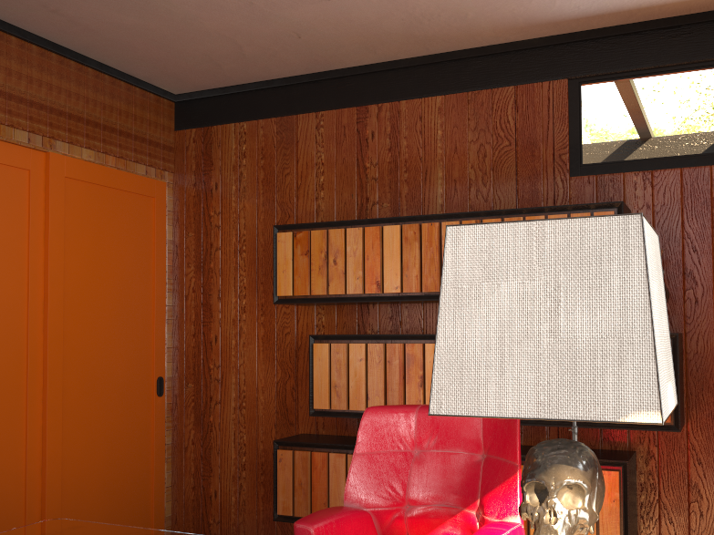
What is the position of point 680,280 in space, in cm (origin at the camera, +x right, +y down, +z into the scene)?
(139, 6, 348)

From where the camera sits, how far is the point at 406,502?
2.72m

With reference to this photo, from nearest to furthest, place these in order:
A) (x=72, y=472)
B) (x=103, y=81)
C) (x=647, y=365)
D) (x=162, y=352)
(x=647, y=365) → (x=72, y=472) → (x=103, y=81) → (x=162, y=352)

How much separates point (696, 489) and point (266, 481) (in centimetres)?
211

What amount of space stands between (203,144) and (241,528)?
6.97 feet

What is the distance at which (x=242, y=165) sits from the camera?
446cm

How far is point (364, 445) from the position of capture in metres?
2.73

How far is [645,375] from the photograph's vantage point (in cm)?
104

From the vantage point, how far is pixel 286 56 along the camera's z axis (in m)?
4.03

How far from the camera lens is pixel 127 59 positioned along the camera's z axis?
13.4ft

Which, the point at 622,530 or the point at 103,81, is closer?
the point at 622,530

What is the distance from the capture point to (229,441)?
4.37 metres

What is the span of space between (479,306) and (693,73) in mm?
2871

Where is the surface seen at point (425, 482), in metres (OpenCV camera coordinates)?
(0.23, 0.74, 2.75)

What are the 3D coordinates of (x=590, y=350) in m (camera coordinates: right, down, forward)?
(0.31, 0.11, 1.07)

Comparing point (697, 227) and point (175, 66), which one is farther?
point (175, 66)

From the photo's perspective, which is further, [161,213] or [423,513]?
[161,213]

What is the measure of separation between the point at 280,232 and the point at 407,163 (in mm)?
720

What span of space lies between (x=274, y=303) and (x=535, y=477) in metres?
2.86

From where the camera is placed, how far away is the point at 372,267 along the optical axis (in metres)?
3.74

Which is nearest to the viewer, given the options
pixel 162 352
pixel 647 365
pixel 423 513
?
pixel 647 365

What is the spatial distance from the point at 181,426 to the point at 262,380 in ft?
1.93

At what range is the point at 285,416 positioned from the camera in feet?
13.9
